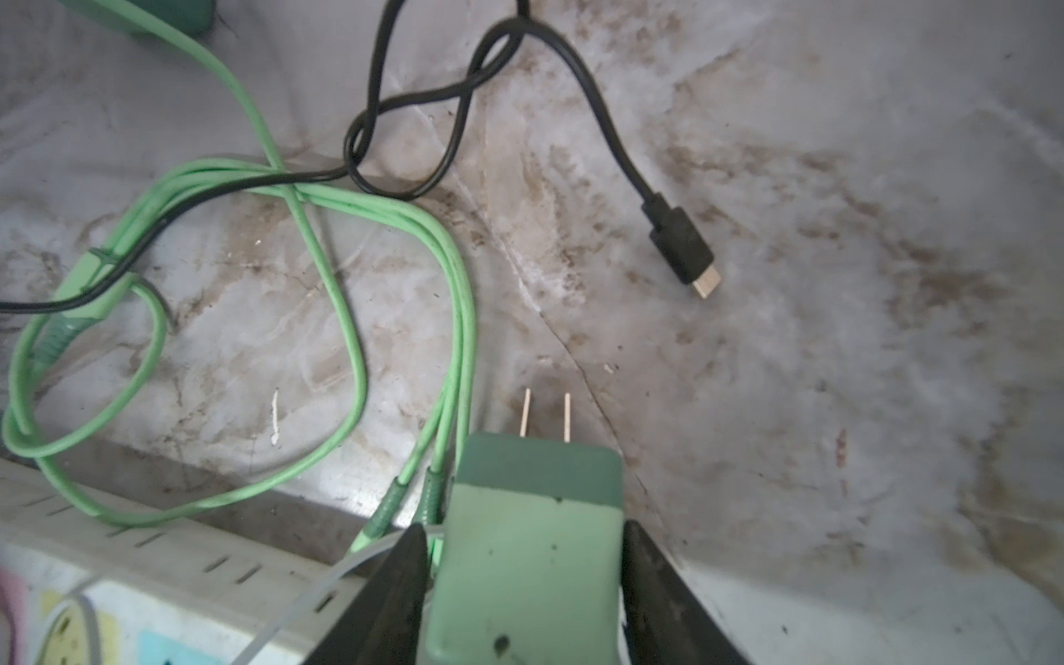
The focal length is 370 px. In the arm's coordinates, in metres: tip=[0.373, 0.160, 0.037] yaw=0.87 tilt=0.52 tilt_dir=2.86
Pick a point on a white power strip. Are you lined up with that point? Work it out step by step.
White power strip: at (186, 587)
Spot straight below the gripper: (526, 542)
Error right in the image ≈ -0.104 m
Error up in the image ≈ -0.022 m
Image right, in the arm's axes = (cos(yaw), sin(yaw)) = (cos(0.87), sin(0.87)) = (0.645, 0.764)
Image up, in the arm's axes = (-sin(yaw), cos(yaw)) = (-0.764, 0.645)
Move = error right × image right + error up × image up = -0.104 × (0.645, 0.764) + (-0.022) × (-0.764, 0.645) = (-0.050, -0.094) m
New position = tip + move = (0.373, 0.160) + (-0.050, -0.094) = (0.323, 0.066) m
Distance to move = √((-0.050)² + (-0.094)²) = 0.106 m
Lined up (within 0.02 m)? 0.106 ≥ 0.02, so no
